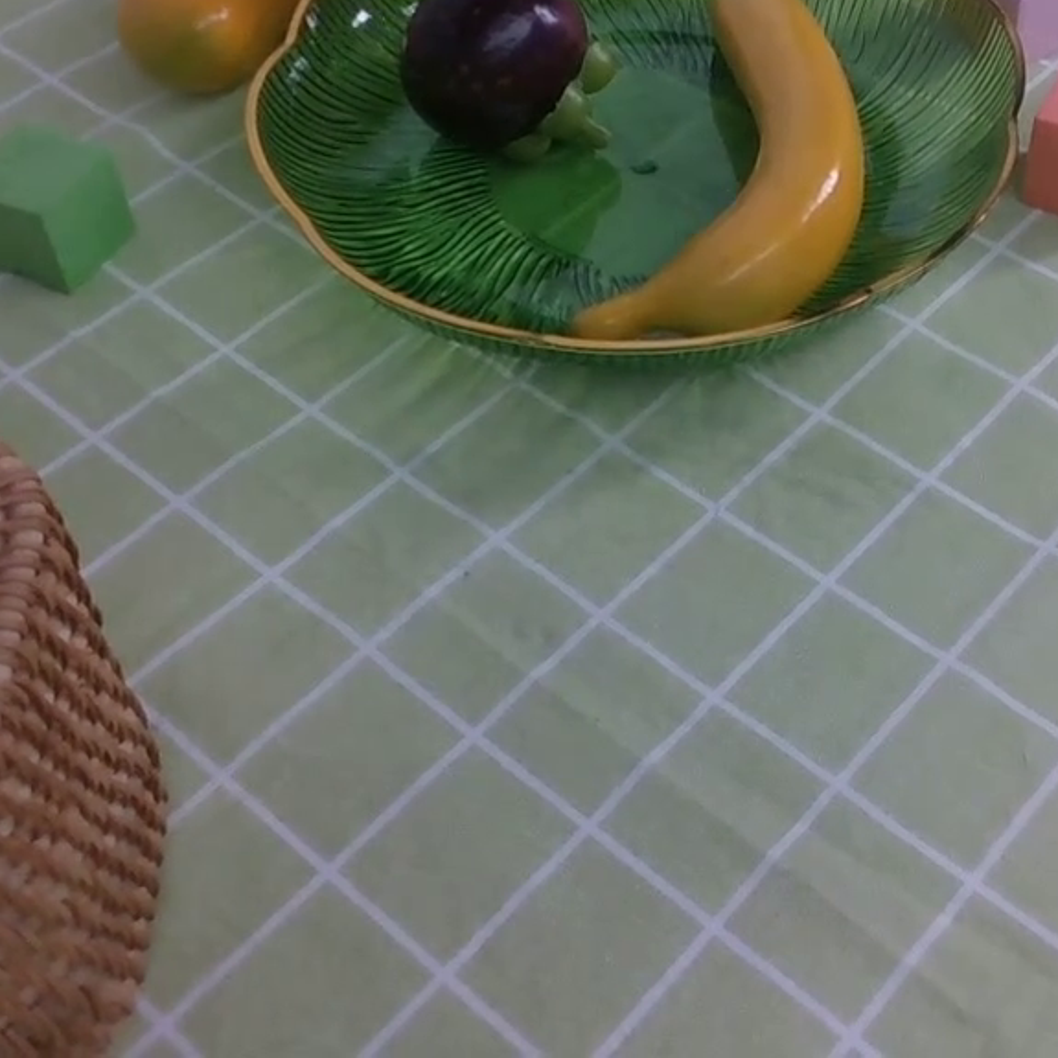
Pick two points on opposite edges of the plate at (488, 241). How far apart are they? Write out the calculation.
Real span ≈ 24.1 cm
Edges: (251, 85), (1015, 153)
Span in pixels = √((1015 - 251)² + (153 - 85)²) = 767 px
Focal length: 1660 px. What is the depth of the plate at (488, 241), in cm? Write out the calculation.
Depth = focal length × real span / span in pixels = 1660 × 24.1 / 767 = 52.2 cm
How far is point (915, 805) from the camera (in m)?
0.406
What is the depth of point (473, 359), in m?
0.513
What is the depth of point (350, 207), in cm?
53.5
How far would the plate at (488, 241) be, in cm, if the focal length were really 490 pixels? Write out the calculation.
Depth = focal length × real span / span in pixels = 490 × 24.1 / 767 = 15.4 cm
